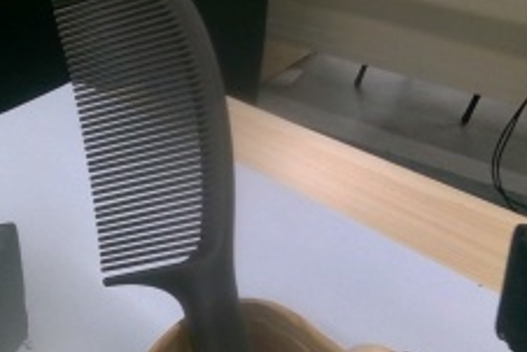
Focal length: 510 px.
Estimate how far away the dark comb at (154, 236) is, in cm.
17.4
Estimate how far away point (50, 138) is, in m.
0.415
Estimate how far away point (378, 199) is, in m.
0.364
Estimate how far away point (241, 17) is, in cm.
117.2
